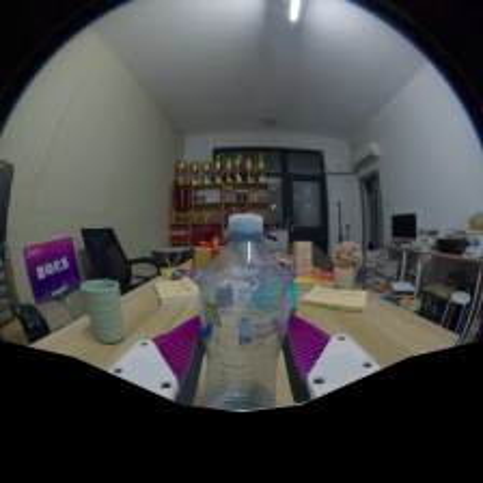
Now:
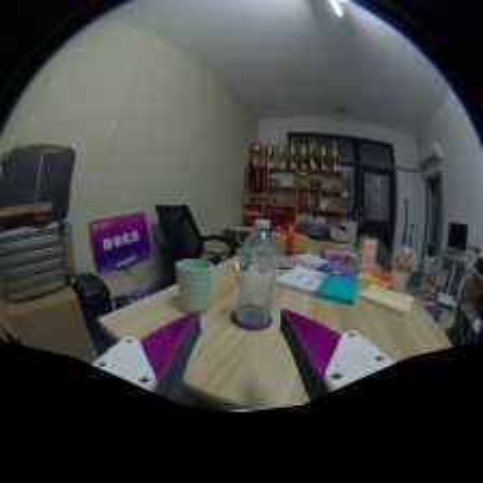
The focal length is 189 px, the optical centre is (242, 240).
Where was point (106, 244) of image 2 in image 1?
[40, 272]
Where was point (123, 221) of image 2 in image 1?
[53, 246]
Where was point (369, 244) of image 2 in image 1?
[303, 247]
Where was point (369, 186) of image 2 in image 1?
[298, 195]
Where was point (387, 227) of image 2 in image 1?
[319, 232]
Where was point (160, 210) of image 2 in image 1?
[85, 234]
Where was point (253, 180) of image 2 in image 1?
[178, 198]
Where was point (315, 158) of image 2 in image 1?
[241, 172]
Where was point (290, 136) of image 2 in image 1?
[215, 152]
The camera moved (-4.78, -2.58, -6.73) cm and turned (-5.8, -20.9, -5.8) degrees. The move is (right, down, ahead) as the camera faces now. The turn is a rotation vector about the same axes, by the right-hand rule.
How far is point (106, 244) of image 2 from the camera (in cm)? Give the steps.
Same point in image 1: (40, 272)
Lens distortion: too large to triangulate
Depth by eye ≈ 124.9 cm
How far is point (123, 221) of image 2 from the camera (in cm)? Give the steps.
Same point in image 1: (53, 246)
Lens distortion: too large to triangulate
Depth by eye ≈ 141.0 cm
